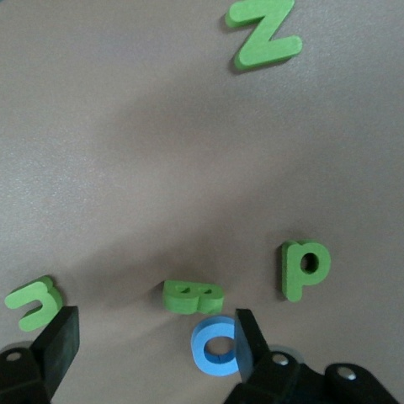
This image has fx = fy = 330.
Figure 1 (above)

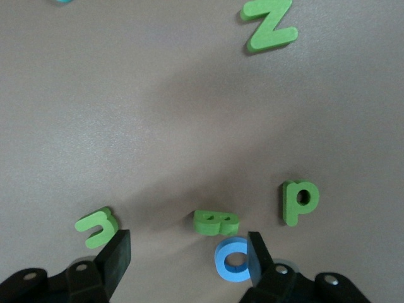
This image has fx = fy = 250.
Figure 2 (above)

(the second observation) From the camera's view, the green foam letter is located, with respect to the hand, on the right.
